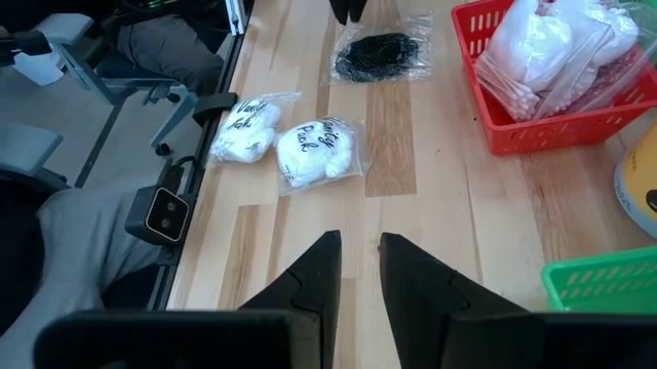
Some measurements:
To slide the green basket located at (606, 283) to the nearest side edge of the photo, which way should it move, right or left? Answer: Right
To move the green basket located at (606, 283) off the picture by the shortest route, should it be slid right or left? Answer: Right
